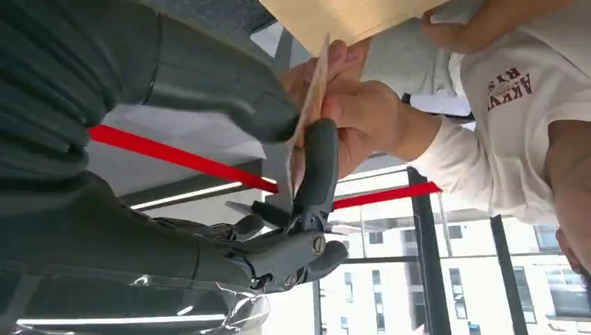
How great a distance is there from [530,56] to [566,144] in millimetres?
176

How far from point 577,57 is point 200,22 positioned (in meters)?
1.30

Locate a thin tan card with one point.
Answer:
[311, 105]

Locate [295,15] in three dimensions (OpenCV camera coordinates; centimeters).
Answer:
(-0.1, -25.8, 50.0)

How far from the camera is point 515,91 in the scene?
1.782 ft

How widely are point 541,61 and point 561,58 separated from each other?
0.03 meters

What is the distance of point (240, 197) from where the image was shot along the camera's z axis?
288.0 cm

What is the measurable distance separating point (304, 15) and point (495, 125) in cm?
41.2

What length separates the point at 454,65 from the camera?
34.09 inches

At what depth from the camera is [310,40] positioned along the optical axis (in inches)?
21.54

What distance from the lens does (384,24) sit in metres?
0.52

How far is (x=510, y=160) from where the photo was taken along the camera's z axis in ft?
1.78

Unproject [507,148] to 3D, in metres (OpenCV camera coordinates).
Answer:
(0.388, -0.039, 0.547)

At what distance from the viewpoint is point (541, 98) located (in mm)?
499

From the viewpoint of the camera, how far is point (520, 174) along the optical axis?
53.7 centimetres
